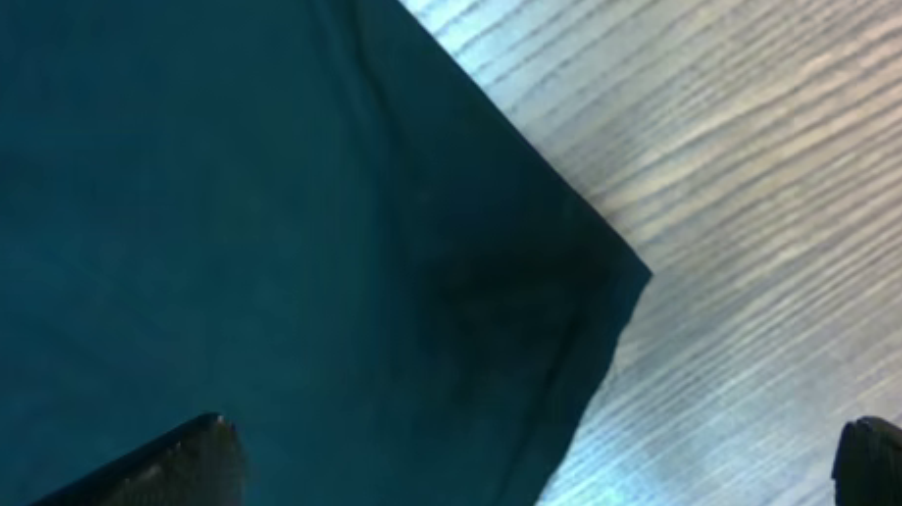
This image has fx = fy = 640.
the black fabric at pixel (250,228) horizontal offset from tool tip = 12 cm left
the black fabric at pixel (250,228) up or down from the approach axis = down
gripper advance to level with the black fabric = 16 cm
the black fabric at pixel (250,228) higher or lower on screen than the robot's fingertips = higher
